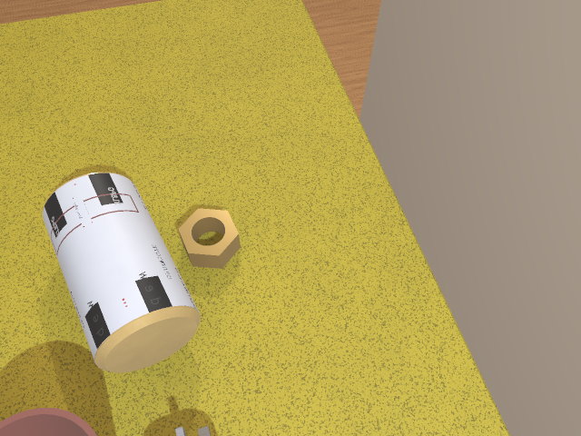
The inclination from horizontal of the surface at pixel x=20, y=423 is 80 deg.
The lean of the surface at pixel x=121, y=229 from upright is 68 deg.
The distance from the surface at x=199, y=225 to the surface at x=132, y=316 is 10.8 centimetres.
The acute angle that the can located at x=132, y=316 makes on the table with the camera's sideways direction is 60 deg.
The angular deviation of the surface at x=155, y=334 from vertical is 0 deg.
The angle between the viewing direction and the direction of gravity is 33 deg.
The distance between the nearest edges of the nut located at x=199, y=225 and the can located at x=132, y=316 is 1.4 centimetres.
